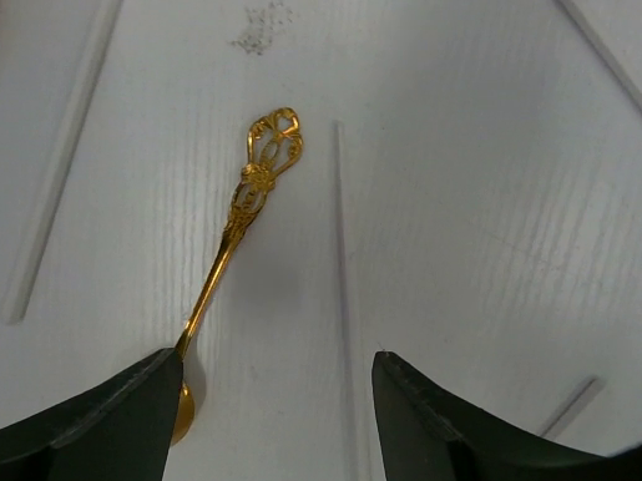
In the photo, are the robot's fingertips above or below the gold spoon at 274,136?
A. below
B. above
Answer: A. below
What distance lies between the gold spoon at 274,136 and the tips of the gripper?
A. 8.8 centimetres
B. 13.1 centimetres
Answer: A. 8.8 centimetres
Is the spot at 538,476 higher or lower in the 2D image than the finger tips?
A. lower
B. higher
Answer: A. lower
